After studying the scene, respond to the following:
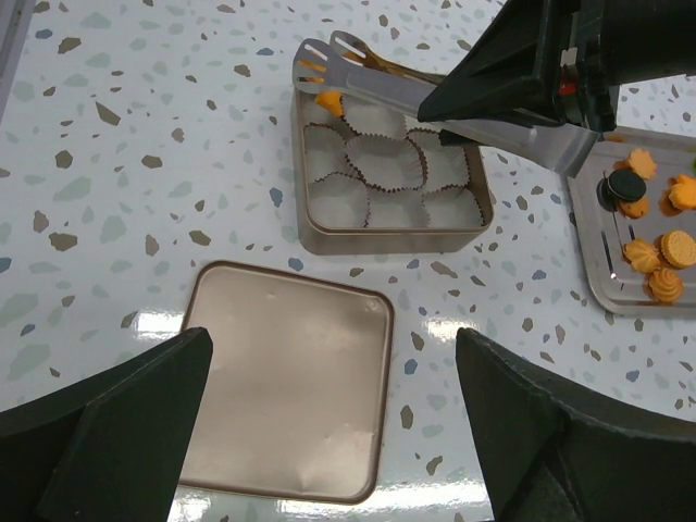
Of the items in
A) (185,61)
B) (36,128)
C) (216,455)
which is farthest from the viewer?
(185,61)

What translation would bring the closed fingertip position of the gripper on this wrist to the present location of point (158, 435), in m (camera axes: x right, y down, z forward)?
(-0.042, 0.019, -0.042)

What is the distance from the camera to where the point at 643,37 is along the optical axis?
195mm

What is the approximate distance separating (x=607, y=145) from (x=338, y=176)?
1.268 feet

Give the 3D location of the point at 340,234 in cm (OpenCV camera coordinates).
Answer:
(-1.2, -2.7, 37.5)

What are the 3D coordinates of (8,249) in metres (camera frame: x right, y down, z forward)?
(-0.292, -0.012, 0.353)

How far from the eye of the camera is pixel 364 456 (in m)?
0.36

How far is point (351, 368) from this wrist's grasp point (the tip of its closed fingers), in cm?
24.8

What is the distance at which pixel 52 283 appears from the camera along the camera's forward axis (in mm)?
352

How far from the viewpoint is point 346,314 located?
0.40m

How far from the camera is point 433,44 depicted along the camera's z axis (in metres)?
0.55

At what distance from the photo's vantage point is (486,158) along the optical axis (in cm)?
50.5

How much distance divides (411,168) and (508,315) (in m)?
0.19

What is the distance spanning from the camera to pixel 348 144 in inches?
17.10

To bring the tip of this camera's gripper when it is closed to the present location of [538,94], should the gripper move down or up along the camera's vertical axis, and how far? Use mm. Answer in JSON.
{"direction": "up", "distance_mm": 109}

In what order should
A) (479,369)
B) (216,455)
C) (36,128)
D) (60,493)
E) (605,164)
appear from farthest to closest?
(605,164), (36,128), (216,455), (479,369), (60,493)

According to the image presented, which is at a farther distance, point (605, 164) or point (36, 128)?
point (605, 164)

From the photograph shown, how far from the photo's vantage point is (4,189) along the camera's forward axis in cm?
36.7

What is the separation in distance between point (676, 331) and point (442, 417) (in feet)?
1.04

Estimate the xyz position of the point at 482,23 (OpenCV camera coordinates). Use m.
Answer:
(0.176, -0.333, 0.580)

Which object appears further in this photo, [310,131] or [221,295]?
[310,131]

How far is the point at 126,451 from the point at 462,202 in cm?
40.6

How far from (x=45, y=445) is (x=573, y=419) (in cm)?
8.7

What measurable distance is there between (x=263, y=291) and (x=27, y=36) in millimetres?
352

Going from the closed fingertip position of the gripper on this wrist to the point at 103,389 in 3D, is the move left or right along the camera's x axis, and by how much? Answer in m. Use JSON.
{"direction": "left", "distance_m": 0.045}

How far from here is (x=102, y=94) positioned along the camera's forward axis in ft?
1.37
